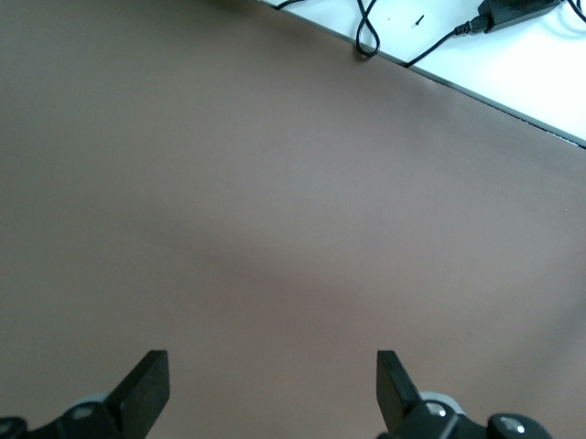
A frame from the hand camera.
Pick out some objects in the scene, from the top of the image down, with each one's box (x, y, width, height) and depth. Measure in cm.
black cable: [355, 0, 26, 58], 55.9 cm
black cable: [404, 16, 85, 53], 54.5 cm

